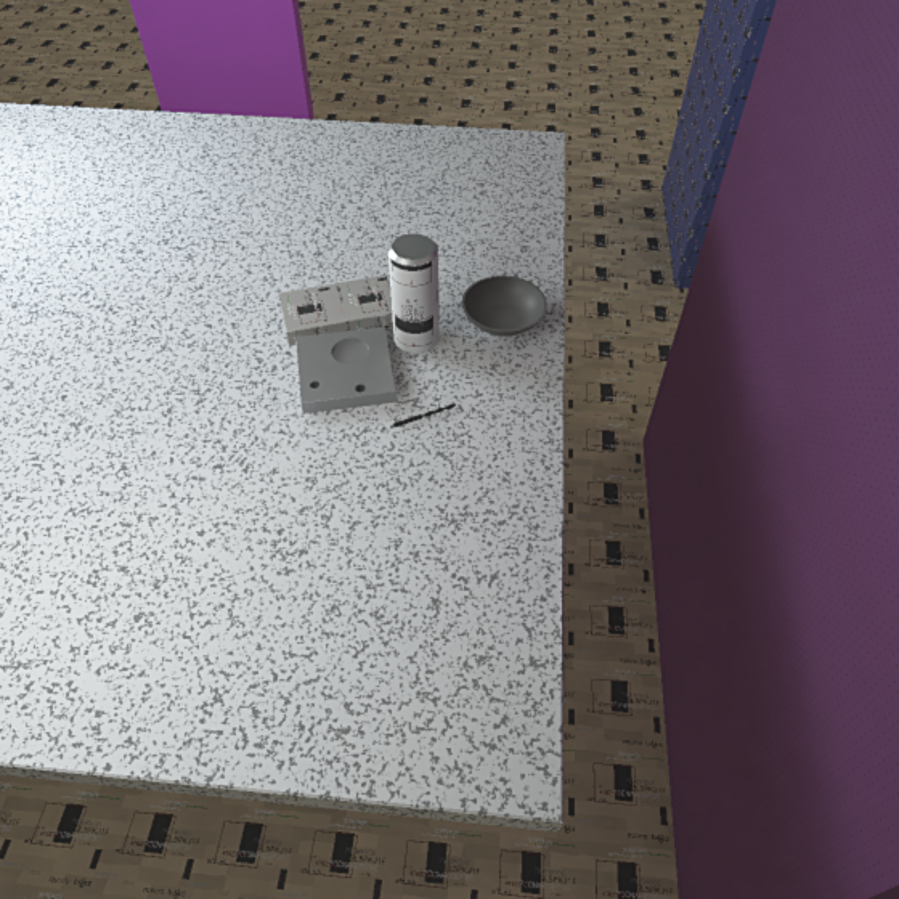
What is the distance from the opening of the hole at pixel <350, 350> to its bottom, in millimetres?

6 millimeters

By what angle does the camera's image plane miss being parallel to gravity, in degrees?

51°

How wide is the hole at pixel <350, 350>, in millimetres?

43 millimeters

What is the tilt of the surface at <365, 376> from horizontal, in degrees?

1°

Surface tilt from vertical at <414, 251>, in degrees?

89°

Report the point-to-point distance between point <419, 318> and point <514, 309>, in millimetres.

147 millimeters

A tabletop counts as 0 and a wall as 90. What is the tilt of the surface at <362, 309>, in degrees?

1°

